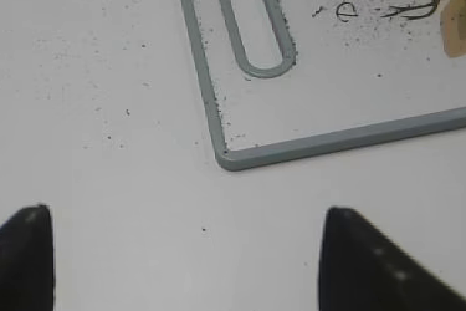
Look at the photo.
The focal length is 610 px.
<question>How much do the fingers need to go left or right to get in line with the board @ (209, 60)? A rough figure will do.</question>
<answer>Right by 2 centimetres.</answer>
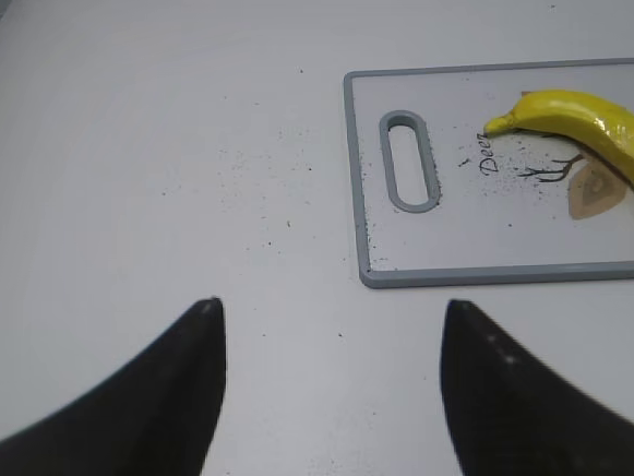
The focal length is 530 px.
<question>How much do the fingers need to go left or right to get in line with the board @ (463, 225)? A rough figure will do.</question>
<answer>Right by 10 centimetres.</answer>
